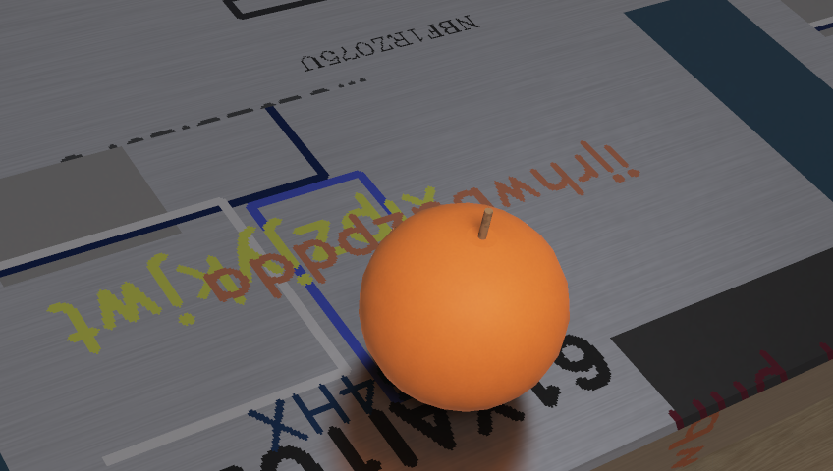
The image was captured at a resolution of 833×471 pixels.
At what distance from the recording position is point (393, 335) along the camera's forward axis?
411 millimetres

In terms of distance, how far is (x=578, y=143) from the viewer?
545mm

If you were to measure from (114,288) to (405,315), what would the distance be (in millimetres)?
103

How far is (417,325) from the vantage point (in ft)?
1.33

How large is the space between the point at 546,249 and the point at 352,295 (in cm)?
7.6

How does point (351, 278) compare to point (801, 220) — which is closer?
point (351, 278)

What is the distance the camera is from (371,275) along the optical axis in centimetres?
42.1

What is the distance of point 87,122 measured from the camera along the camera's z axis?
510 mm

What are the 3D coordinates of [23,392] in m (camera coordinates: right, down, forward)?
(-0.114, 0.045, 0.421)

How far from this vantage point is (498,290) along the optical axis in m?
0.41

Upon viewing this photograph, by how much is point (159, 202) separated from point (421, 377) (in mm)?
126

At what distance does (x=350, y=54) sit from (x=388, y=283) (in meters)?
0.17

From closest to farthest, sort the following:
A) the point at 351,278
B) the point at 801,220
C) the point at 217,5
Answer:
the point at 351,278
the point at 801,220
the point at 217,5

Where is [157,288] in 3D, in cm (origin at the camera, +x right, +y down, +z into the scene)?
(-8.1, 1.7, 45.8)

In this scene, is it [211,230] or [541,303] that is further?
[211,230]

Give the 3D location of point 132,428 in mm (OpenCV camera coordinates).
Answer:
(-81, 55, 418)

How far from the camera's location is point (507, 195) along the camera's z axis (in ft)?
1.70

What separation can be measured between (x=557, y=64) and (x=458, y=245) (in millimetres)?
189

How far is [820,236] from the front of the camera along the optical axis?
0.53 m

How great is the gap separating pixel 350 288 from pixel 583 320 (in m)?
0.08

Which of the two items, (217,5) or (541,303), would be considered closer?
(541,303)

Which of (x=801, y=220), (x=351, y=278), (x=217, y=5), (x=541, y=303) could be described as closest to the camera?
(x=541, y=303)

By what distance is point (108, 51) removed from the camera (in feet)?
1.77
